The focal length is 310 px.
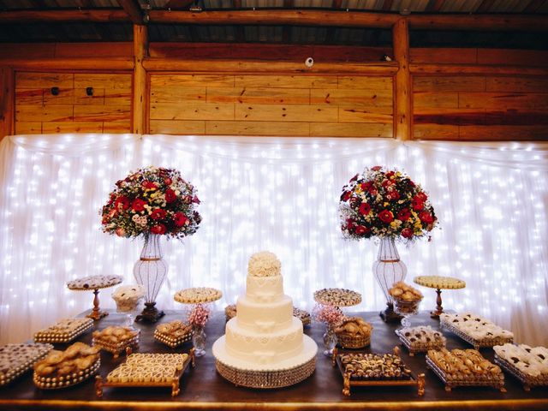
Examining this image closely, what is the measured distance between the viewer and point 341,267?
3758mm

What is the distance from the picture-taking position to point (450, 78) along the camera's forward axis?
399 centimetres

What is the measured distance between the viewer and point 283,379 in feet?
5.36

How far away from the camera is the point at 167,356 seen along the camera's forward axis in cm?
181

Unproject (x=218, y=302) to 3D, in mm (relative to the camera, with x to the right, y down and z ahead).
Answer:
(-648, 1140, 3691)

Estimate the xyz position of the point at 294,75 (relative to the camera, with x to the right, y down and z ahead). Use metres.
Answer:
(0.25, -1.62, 3.93)

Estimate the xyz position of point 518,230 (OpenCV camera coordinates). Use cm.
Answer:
(298, 31, 383)

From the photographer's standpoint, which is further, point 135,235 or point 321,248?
point 321,248

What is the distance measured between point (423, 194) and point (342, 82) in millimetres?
2013

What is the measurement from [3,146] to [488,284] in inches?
237

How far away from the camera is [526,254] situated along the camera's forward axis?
3.80 m

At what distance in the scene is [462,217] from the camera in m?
3.84

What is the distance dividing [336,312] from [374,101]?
9.53 feet

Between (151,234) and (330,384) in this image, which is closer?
(330,384)

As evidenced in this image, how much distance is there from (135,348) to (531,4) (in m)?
5.50

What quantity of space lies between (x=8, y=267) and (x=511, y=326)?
5928mm

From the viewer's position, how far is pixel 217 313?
9.18 feet

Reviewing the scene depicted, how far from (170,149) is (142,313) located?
200 centimetres

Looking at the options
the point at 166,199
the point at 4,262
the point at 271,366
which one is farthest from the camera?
the point at 4,262

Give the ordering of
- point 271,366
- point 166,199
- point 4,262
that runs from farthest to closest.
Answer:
point 4,262 > point 166,199 > point 271,366

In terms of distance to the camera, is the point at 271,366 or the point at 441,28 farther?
the point at 441,28

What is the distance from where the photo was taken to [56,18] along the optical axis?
3.82 m

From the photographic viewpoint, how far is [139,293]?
2.21 m
